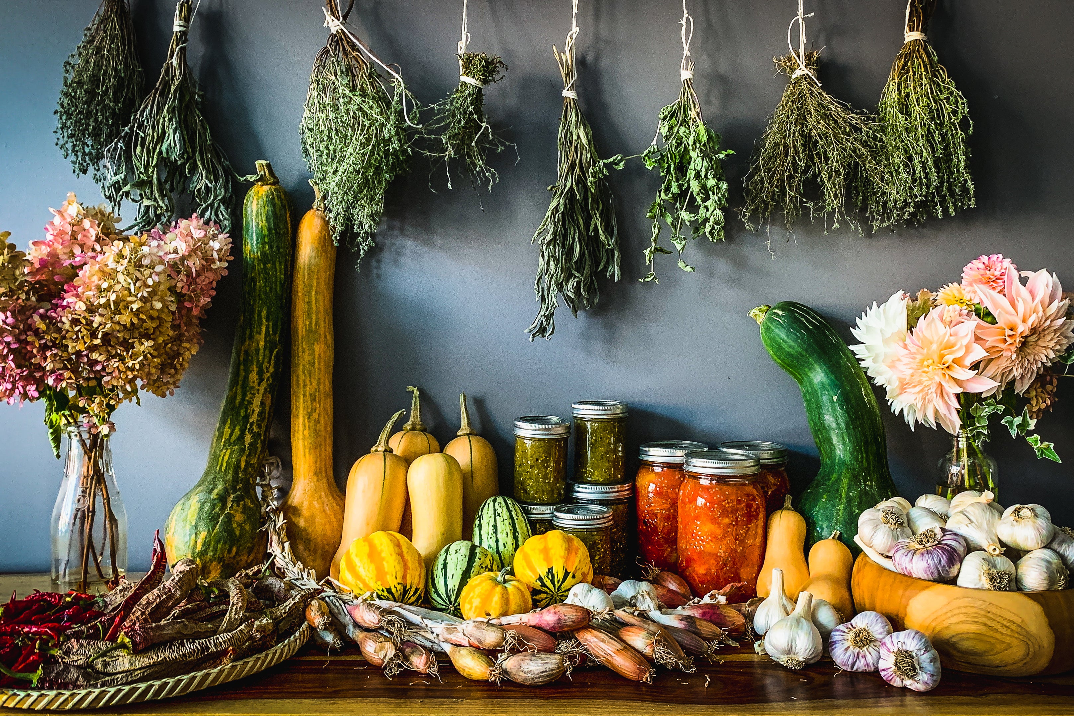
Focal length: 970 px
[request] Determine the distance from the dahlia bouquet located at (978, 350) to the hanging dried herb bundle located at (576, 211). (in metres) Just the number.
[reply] 0.53
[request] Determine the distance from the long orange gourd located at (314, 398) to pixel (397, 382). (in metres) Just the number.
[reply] 0.12
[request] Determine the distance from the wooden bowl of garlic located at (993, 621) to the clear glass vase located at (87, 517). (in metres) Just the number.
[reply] 1.06
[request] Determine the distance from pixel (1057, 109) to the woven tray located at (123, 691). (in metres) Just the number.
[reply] 1.38
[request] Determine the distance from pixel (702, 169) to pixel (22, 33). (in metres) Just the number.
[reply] 0.97
